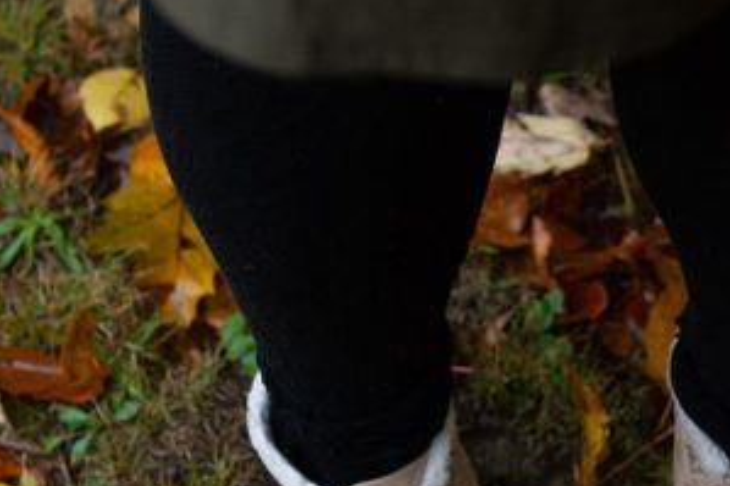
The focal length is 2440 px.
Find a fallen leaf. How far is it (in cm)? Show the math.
Location: (157, 238)
Opposite edges: (135, 147), (191, 323)
Span in the image = √((191 − 135)² + (323 − 147)²) = 185 px
True span ≈ 9.5 cm
Distance = focal length × true span ÷ span in the image = 2440 × 9.5 ÷ 185 = 125.3 cm
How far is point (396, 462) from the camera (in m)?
1.036
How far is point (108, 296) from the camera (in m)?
1.254
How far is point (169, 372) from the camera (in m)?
1.232
